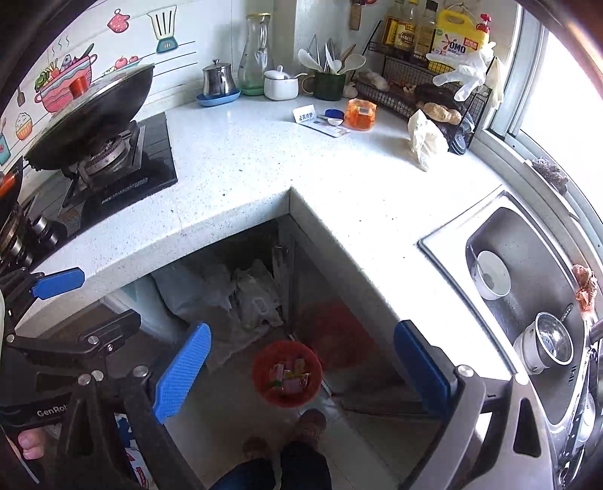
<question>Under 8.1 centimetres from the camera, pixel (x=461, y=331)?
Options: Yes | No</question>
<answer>No</answer>
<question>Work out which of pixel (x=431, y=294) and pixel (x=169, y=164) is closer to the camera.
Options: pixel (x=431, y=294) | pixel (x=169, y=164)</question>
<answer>pixel (x=431, y=294)</answer>
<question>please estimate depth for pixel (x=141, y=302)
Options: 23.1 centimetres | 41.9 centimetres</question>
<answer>41.9 centimetres</answer>
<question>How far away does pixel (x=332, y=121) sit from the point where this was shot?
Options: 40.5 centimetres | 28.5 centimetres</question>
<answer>40.5 centimetres</answer>
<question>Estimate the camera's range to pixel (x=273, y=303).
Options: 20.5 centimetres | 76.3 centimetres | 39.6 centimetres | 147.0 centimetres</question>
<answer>76.3 centimetres</answer>
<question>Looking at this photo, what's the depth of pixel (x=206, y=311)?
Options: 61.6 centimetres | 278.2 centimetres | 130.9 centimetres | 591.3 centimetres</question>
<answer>61.6 centimetres</answer>
